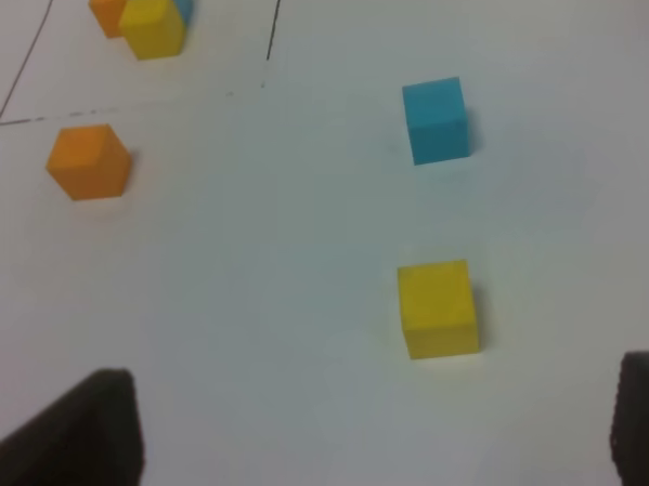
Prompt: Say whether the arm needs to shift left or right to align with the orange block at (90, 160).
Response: Left.

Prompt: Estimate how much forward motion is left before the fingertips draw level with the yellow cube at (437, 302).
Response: 0.206 m.

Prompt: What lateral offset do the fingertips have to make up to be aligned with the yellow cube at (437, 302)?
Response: 0.045 m right.

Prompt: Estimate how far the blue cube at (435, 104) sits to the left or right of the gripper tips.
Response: 0.056 m right.

